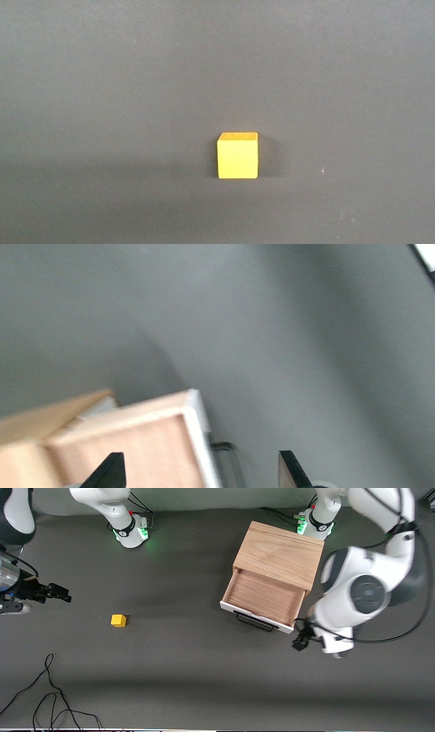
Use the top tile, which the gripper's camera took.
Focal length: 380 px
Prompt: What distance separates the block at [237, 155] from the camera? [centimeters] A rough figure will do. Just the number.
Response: 47

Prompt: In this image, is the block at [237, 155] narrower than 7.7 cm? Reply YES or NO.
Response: YES

